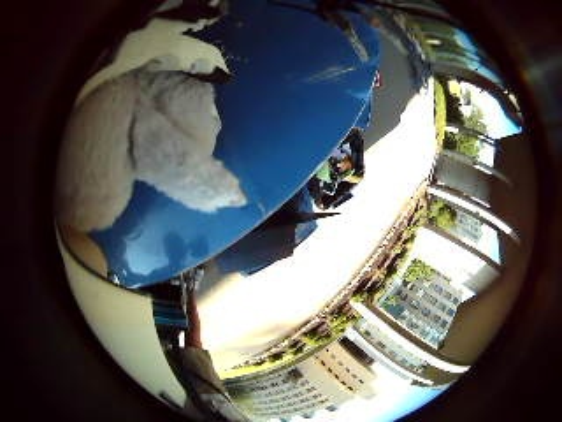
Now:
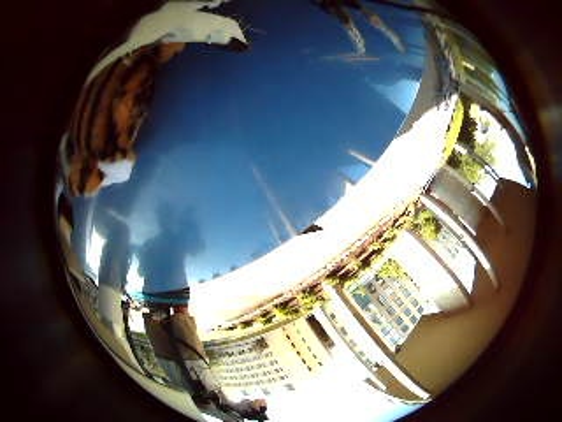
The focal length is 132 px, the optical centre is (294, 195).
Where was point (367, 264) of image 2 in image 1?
[393, 270]
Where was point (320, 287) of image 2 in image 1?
[348, 306]
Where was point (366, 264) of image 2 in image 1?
[391, 270]
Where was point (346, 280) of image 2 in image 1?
[375, 292]
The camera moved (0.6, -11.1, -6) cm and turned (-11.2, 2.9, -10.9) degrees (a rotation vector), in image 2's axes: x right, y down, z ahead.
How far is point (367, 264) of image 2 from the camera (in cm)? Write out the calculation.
Match in image 1: (393, 270)
Lens distortion: too large to triangulate
Depth ≈ 493.8 cm
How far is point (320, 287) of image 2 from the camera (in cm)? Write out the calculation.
Match in image 1: (348, 306)
Lens distortion: too large to triangulate
Depth ≈ 436.0 cm
